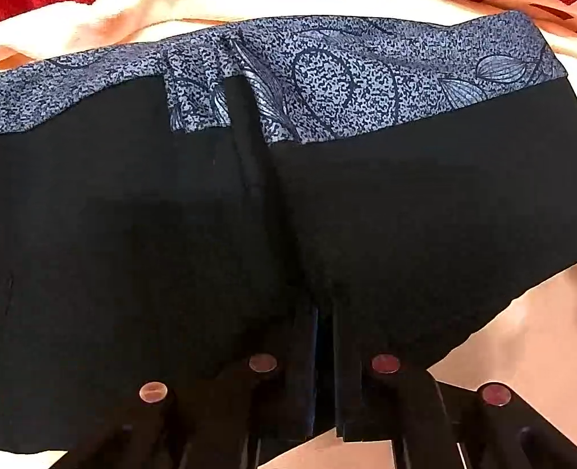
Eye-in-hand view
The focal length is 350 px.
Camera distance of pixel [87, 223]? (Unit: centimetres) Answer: Around 14.3 centimetres.
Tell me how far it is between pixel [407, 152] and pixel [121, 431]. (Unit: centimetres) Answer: Around 15.5 centimetres.
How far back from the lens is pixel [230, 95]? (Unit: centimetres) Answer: Around 15.4 centimetres.
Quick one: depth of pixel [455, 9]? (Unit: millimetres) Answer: Around 198 millimetres.
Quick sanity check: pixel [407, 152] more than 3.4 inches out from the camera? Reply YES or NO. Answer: YES.
